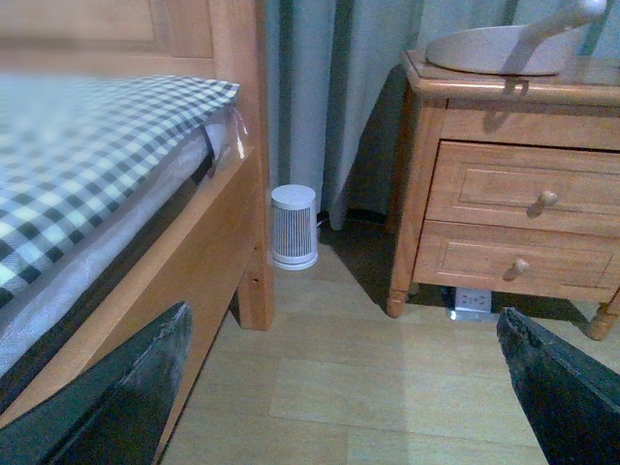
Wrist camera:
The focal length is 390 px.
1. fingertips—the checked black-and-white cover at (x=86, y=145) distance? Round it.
Around 28 cm to the checked black-and-white cover at (x=86, y=145).
